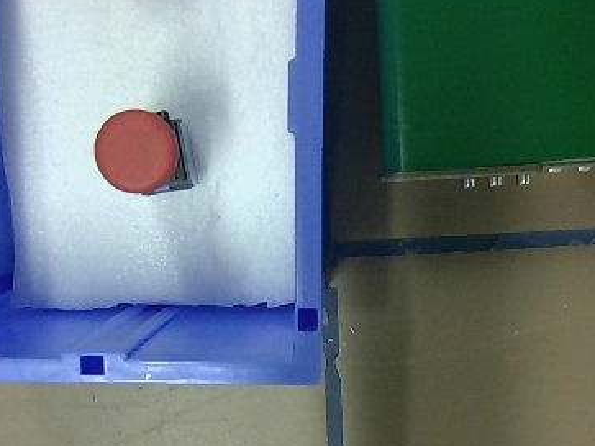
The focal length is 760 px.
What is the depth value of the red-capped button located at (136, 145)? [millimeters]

Depth: 358 mm.

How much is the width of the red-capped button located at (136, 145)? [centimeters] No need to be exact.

It's about 4 cm across.

